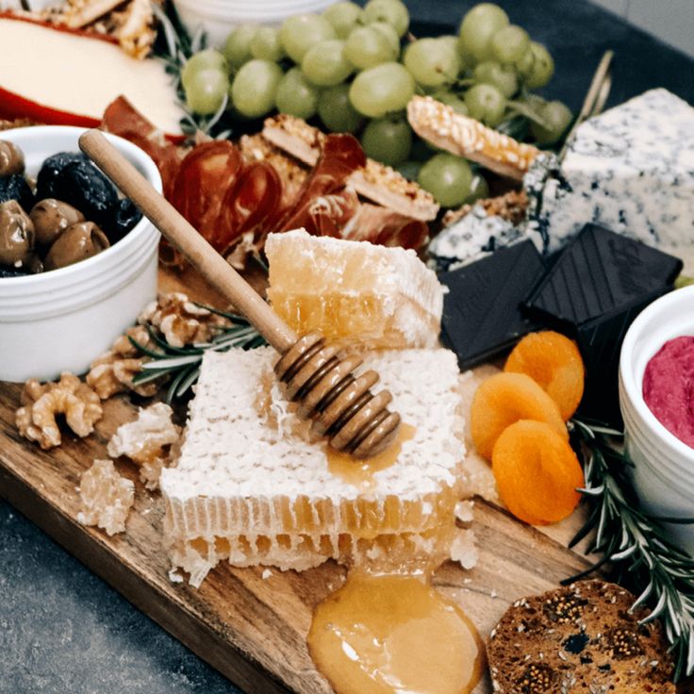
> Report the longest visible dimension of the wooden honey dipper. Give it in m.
0.141 m.
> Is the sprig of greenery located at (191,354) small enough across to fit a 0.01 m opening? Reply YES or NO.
NO.
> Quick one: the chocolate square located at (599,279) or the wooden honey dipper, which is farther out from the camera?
The chocolate square.
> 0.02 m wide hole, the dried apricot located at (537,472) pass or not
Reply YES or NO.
NO.
